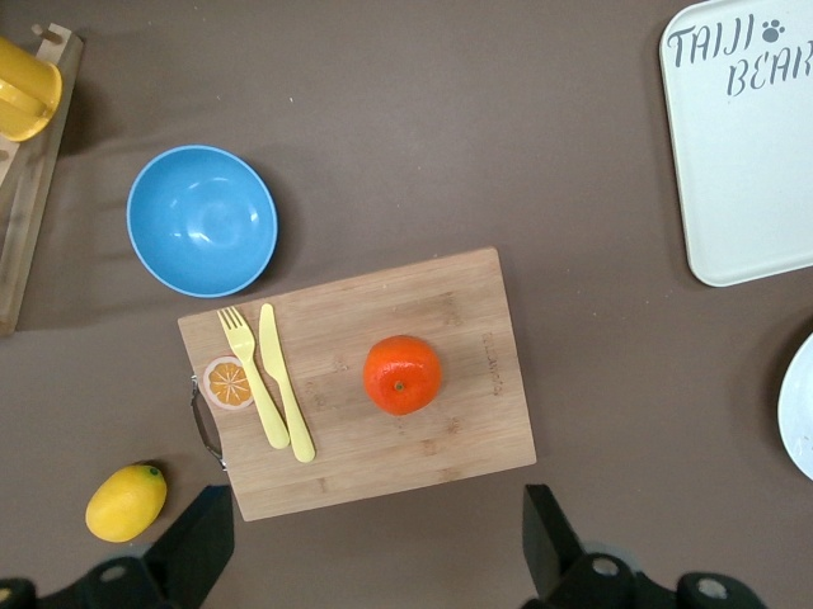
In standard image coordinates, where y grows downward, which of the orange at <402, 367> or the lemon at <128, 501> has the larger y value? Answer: the lemon
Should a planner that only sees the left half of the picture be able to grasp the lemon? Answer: yes
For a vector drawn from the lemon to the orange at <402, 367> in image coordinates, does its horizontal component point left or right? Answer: right
